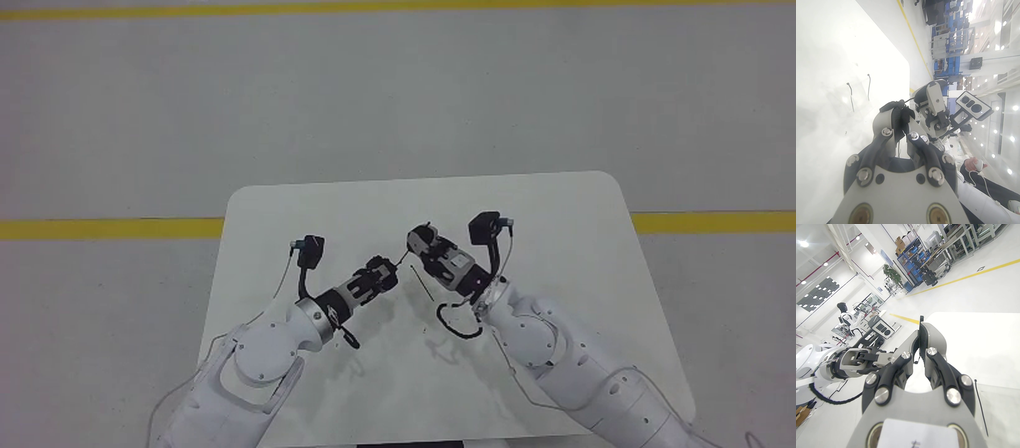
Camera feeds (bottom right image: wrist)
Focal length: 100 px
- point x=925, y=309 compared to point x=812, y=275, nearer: Point x=925, y=309
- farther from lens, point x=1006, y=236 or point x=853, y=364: Point x=1006, y=236
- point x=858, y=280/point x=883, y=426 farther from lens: Point x=858, y=280
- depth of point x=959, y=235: 2.38 m
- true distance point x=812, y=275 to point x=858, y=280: 2.02 m
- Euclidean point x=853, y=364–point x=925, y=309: 2.49 m
